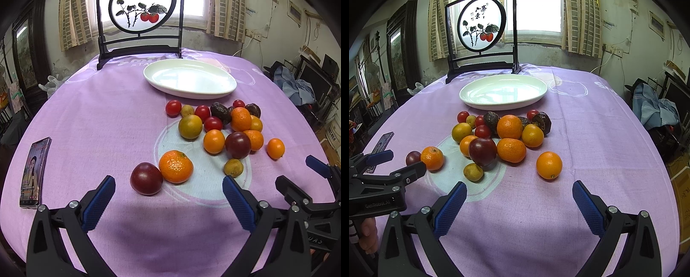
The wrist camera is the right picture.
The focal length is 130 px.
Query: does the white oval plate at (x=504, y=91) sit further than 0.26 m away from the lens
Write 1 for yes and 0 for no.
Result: 1
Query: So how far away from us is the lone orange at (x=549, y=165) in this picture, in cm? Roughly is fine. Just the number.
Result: 17
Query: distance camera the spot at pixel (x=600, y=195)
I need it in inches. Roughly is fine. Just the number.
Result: 6
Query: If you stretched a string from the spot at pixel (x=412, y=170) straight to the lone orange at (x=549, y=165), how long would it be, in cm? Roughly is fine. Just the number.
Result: 17
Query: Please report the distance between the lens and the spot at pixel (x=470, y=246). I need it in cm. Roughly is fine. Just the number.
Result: 11
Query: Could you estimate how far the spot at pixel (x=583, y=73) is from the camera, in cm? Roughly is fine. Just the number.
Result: 54
